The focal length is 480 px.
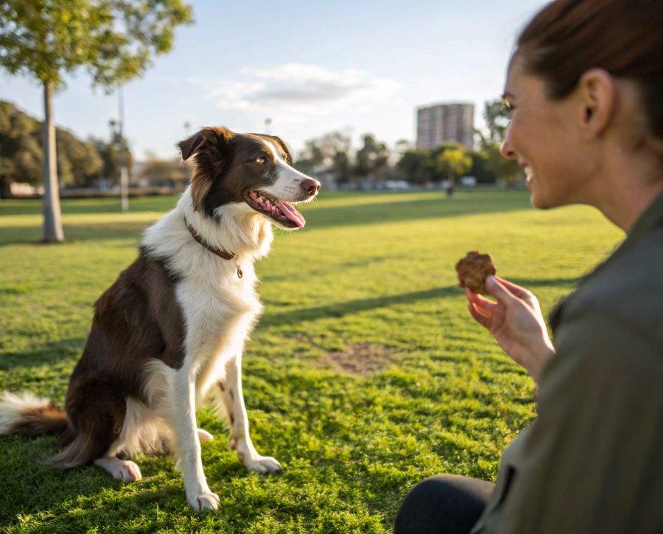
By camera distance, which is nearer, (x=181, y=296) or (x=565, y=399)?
(x=565, y=399)

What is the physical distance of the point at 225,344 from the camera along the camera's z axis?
3438 mm

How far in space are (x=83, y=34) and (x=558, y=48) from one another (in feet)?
28.9

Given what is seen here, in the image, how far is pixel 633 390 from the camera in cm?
72

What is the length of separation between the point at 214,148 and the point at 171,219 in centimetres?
62

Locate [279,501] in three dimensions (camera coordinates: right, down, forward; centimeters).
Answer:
(-34, 151, 312)

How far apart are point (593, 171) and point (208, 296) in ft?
8.69

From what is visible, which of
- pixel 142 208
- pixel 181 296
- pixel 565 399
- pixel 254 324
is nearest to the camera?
pixel 565 399

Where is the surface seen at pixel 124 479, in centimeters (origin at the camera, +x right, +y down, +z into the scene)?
(-143, 147, 333)

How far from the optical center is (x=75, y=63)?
26.0ft

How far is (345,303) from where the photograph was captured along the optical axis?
8438 mm

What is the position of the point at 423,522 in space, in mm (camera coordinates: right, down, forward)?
(308, 861, 1625)

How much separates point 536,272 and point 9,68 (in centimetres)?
1017

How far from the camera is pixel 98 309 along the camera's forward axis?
3.63 meters

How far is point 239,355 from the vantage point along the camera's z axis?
12.2 ft

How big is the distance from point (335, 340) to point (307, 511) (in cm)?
347

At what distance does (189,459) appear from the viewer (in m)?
3.20

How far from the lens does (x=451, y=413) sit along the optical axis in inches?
169

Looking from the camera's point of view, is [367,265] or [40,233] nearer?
[367,265]

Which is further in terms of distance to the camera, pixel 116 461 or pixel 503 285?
pixel 116 461

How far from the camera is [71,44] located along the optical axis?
24.8ft

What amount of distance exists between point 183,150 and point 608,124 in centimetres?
289

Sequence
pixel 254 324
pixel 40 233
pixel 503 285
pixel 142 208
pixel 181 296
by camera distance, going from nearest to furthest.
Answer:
pixel 503 285 → pixel 181 296 → pixel 254 324 → pixel 40 233 → pixel 142 208
